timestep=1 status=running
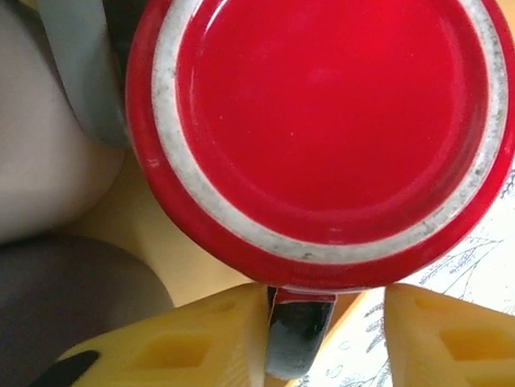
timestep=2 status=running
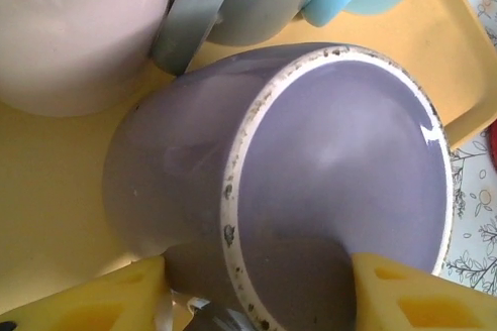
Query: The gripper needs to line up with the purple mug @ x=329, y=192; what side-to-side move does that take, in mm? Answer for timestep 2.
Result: 17 mm right.
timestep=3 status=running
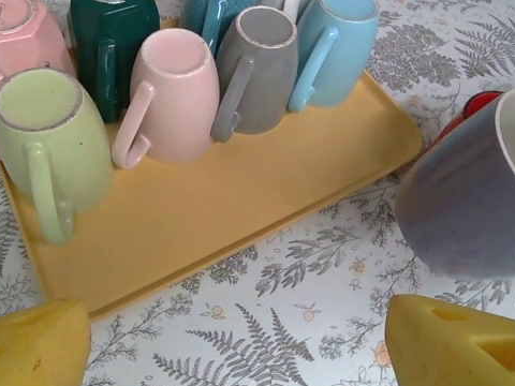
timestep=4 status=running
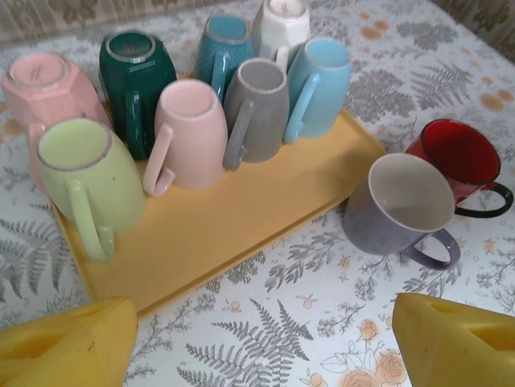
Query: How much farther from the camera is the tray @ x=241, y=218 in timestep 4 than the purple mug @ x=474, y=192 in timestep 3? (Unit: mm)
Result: 142 mm.
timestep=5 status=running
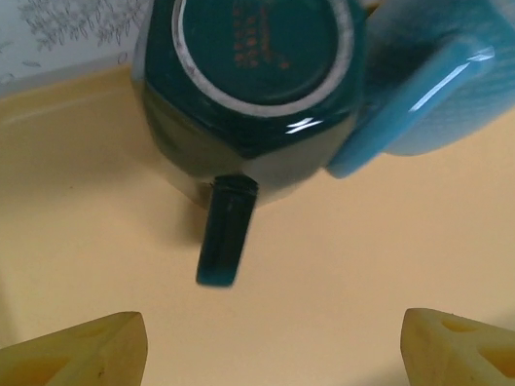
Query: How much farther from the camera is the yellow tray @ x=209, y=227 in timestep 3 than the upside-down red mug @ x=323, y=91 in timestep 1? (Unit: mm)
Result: 274 mm.
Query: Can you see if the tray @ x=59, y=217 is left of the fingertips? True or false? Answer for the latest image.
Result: True.
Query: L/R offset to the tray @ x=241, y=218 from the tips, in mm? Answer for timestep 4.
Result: 23 mm left.
